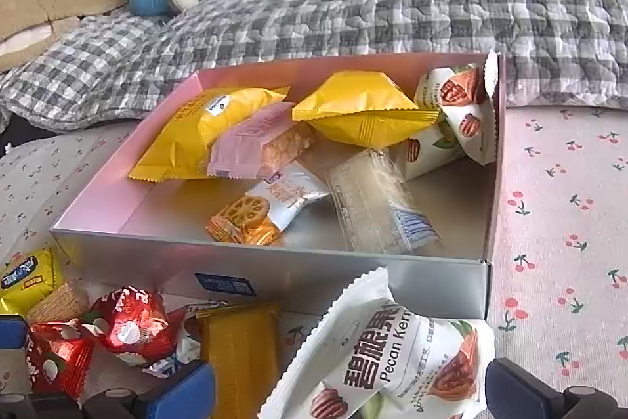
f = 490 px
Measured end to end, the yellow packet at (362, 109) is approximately seven centimetres.
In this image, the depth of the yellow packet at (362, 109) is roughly twenty-five centimetres.
